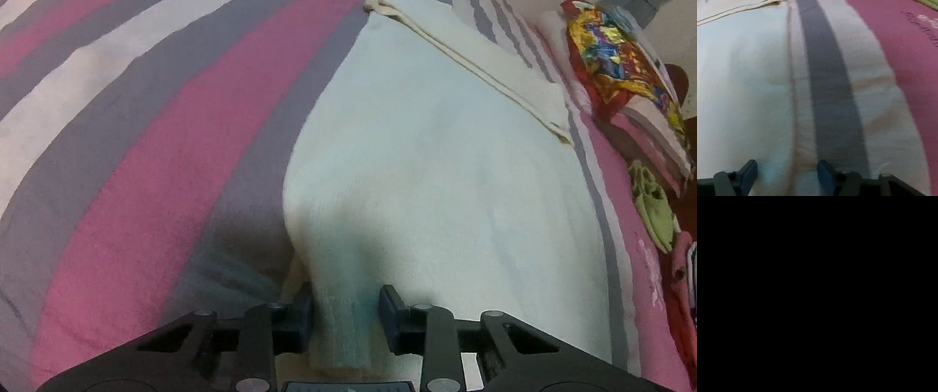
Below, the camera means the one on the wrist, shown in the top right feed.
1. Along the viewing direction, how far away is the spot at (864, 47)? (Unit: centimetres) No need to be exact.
25cm
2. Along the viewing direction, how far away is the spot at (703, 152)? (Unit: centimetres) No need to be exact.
15cm
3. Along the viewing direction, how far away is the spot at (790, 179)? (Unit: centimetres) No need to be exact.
14cm
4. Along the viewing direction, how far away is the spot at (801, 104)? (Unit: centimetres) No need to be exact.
19cm
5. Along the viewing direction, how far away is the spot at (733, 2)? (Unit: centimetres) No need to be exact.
38cm
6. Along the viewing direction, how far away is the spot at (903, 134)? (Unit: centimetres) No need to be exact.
17cm
